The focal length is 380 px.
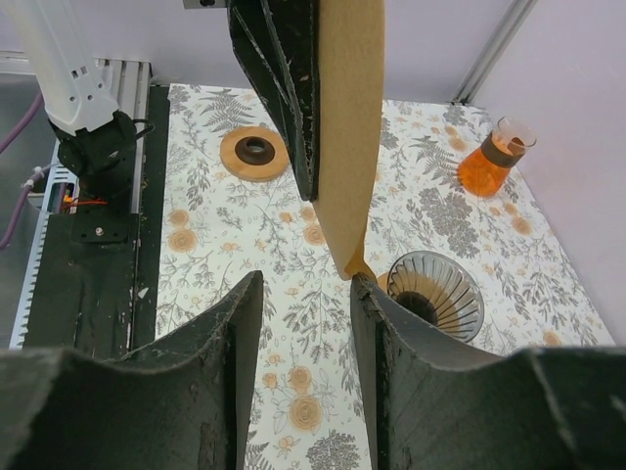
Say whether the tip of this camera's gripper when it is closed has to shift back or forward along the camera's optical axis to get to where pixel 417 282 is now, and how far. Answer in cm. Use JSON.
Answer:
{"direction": "forward", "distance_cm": 30.3}

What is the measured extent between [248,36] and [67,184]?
54.0 centimetres

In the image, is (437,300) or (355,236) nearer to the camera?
(355,236)

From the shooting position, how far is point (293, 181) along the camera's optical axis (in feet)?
2.17

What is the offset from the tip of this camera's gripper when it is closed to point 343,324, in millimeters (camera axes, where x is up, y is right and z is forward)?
(-107, 48, 391)

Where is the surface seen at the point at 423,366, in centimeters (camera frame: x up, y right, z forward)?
(-2.1, 1.8, 6.2)

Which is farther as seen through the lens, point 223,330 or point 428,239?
point 428,239

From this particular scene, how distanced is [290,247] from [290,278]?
0.176 feet

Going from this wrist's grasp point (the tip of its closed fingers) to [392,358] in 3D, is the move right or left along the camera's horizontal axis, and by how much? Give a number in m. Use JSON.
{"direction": "right", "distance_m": 0.019}

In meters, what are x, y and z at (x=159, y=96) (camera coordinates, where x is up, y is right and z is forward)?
(0.261, -0.283, 0.711)

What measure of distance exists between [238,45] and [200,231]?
435 millimetres

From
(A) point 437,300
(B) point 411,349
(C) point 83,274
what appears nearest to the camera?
(B) point 411,349

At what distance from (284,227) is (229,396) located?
1.727 ft

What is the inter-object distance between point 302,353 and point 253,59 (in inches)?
16.19

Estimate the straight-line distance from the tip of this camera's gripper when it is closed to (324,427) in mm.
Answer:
380

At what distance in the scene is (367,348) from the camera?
103 millimetres

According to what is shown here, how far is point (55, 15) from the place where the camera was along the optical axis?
1.165ft

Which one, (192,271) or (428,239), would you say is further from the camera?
(428,239)

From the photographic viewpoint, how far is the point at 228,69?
0.79 meters

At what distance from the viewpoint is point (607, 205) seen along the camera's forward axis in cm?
63.3

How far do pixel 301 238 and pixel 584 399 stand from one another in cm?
57.3

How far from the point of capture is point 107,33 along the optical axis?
689 millimetres

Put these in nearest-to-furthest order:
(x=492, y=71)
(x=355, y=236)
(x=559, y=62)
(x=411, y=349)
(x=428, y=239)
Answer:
(x=411, y=349), (x=355, y=236), (x=428, y=239), (x=559, y=62), (x=492, y=71)

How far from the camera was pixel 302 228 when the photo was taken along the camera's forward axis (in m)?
0.61

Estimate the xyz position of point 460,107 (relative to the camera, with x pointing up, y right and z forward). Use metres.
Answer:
(0.301, 0.347, 0.889)

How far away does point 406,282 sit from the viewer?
0.44 metres

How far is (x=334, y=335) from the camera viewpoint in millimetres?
528
